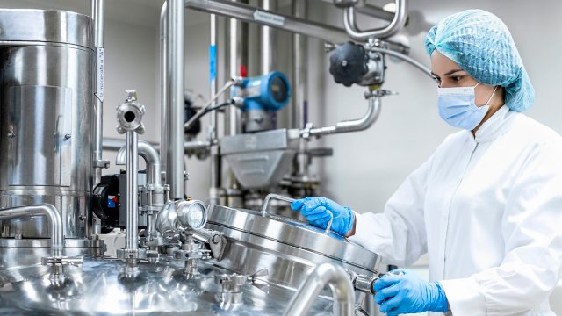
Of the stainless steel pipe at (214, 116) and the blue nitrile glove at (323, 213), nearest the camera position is the blue nitrile glove.
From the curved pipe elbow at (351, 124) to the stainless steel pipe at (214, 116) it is 72 centimetres.
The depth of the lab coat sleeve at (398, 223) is 333 centimetres.
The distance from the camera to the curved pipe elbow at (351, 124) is 444 centimetres.
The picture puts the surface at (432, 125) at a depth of 446 centimetres.
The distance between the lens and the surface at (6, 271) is 285 centimetres.
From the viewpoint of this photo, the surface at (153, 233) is 294 centimetres away.
